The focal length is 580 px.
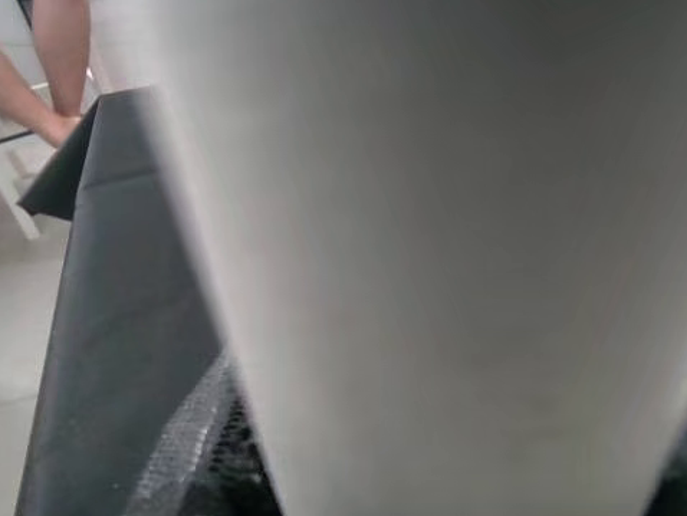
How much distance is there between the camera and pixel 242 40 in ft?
0.198

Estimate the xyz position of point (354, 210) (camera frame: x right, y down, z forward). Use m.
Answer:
(0.001, -0.005, 0.062)

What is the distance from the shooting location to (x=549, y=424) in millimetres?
68

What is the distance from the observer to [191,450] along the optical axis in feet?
0.223

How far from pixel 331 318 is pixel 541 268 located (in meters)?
0.024

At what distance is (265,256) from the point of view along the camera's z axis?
0.068 metres

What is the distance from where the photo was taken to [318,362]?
0.070 metres

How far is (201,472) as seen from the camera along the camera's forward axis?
66mm

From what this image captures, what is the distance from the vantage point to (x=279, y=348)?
7.3 centimetres

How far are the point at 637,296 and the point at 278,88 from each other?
0.043m

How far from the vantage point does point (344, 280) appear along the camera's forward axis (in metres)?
0.064

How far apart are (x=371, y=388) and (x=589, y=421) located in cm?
2.6

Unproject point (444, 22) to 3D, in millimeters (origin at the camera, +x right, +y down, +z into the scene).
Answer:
(10, -22, 53)

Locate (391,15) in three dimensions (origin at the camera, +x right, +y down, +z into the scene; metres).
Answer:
(0.005, -0.024, 0.055)

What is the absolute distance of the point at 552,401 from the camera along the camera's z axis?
2.51 inches
